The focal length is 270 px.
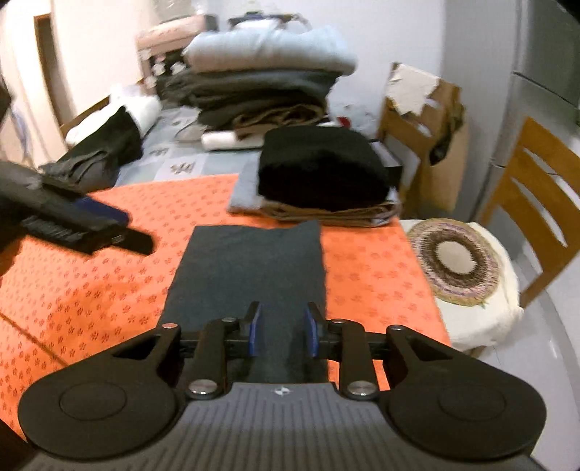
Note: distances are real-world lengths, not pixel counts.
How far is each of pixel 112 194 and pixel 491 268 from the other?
1.027m

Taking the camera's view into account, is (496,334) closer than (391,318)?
No

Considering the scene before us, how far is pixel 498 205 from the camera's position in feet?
2.263

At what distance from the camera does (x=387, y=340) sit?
8.3 centimetres

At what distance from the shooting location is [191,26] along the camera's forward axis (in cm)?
64.6

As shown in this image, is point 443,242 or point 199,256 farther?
point 443,242

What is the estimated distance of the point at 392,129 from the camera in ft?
3.382

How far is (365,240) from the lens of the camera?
325 millimetres

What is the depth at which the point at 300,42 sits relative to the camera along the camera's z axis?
35.6cm

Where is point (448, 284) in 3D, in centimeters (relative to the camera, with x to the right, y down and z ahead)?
(45.6, 11.1, 64.3)

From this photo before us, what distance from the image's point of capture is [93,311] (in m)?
0.265

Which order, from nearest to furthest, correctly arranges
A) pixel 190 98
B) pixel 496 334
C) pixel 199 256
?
pixel 199 256 < pixel 190 98 < pixel 496 334

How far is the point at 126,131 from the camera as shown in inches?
21.18

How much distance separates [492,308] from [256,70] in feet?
2.672

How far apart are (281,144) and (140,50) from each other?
2.754ft

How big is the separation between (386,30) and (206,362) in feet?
4.343

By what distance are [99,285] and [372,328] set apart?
0.334m

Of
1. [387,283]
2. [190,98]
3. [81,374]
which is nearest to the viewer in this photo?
[81,374]

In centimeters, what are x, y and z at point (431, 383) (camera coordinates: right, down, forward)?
(3.6, 3.4, 5.2)

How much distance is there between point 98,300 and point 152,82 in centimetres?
87.4

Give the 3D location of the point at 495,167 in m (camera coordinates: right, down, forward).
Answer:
(0.824, -0.301, 0.779)

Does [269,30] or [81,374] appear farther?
[269,30]

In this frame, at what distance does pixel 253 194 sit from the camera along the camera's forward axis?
364mm
